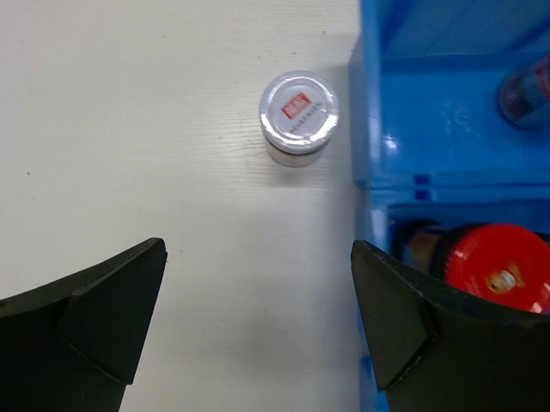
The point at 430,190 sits 23.1 cm from the camera.
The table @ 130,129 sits 35.3 cm from the camera.
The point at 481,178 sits 23.0 cm from the camera.
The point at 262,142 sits 34.7 cm from the camera.
